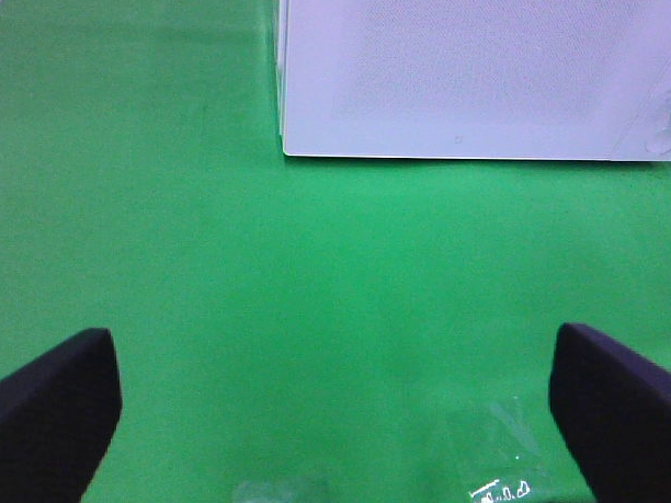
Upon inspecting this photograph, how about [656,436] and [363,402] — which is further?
[363,402]

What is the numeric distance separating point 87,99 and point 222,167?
0.18m

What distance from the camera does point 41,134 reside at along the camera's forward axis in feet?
1.76

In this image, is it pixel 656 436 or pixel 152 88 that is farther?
pixel 152 88

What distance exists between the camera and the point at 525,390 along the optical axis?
39.9cm

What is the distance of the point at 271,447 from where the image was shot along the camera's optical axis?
14.26 inches

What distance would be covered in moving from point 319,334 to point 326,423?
0.07 metres

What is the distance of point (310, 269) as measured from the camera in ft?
1.49

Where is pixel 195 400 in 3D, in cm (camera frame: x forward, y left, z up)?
(37.9, 9.6, -10.2)

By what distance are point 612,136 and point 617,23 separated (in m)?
0.12

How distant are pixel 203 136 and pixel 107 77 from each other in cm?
15.1

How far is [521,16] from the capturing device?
42.6 centimetres

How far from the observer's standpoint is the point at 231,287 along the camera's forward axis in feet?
1.44

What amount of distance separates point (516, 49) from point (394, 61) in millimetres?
104

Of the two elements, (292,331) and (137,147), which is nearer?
(292,331)

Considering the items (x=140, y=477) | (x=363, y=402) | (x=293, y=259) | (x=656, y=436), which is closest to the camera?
(x=656, y=436)

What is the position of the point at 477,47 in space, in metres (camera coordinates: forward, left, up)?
(0.443, -0.118, 0.169)

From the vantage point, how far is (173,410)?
0.37 meters

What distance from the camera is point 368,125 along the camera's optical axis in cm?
49.4

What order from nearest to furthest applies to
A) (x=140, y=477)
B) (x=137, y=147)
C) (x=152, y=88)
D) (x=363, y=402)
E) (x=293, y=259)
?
(x=140, y=477) → (x=363, y=402) → (x=293, y=259) → (x=137, y=147) → (x=152, y=88)

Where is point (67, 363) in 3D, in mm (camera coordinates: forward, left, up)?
(100, 48, -20)

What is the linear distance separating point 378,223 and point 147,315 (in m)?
0.21

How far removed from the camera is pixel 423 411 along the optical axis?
1.260 feet
